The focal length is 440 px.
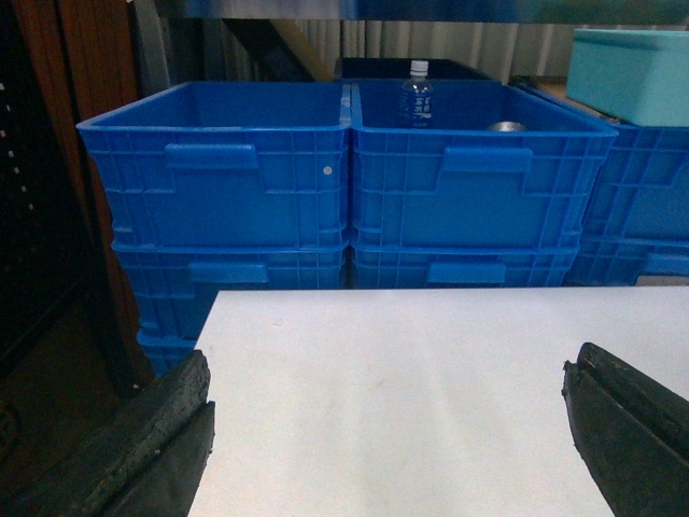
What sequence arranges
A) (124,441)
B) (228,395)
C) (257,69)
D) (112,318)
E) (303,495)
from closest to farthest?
(124,441)
(303,495)
(228,395)
(112,318)
(257,69)

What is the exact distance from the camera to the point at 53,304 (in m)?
0.893

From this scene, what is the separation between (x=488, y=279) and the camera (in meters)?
0.591

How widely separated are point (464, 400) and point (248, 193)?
1.115 ft

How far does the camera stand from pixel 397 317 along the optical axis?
21.21 inches

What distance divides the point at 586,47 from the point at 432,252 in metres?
0.395

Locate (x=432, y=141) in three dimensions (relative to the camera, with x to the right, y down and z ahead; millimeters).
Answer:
(90, -148, 508)

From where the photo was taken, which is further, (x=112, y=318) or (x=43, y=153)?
(x=112, y=318)

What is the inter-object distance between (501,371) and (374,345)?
139mm

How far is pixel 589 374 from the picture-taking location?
9.2cm

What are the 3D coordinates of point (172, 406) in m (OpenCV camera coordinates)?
(-0.035, 0.027, 0.084)

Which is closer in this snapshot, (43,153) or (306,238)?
(306,238)

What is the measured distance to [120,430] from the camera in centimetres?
7.5

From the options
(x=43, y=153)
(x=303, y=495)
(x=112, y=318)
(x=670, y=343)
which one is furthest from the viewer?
(x=112, y=318)

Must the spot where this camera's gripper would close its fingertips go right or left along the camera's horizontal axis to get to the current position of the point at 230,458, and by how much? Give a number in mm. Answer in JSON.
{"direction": "left", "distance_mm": 113}

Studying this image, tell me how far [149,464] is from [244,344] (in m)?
0.427

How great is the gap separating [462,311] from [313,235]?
0.213 metres

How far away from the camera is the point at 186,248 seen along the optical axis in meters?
0.564

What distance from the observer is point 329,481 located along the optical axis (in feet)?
1.135

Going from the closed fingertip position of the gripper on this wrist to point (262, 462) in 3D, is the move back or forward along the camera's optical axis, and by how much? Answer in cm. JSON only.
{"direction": "forward", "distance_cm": 26.1}

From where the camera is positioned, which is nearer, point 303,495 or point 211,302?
point 303,495

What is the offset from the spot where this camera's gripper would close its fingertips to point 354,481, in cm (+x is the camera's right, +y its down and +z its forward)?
(-0.9, 14.8, 24.6)

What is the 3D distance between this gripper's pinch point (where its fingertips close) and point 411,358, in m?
0.389

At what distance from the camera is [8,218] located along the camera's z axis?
2.572 ft

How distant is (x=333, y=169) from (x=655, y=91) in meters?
0.392

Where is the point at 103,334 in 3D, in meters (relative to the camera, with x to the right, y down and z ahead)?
(-0.616, 0.163, 1.063)

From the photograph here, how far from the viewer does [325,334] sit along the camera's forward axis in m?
0.509
